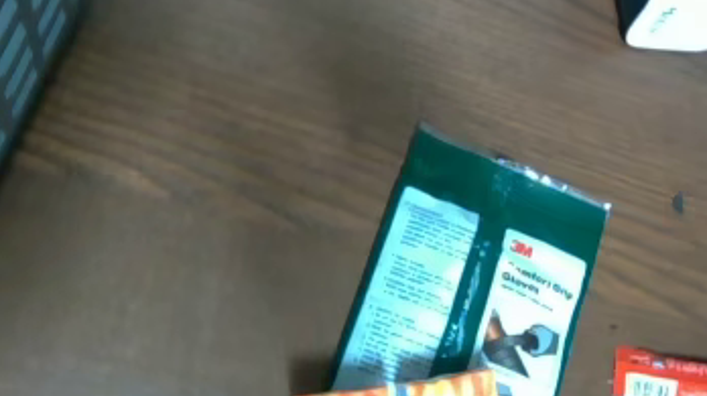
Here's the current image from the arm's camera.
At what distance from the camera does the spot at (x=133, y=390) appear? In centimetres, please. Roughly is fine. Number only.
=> 36
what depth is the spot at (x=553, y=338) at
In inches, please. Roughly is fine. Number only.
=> 16
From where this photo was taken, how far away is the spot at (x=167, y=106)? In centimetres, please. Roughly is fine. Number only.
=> 41
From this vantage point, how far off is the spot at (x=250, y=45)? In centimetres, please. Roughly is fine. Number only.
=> 43
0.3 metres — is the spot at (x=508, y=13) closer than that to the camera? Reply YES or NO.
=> NO
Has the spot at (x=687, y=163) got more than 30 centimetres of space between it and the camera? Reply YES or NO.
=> YES
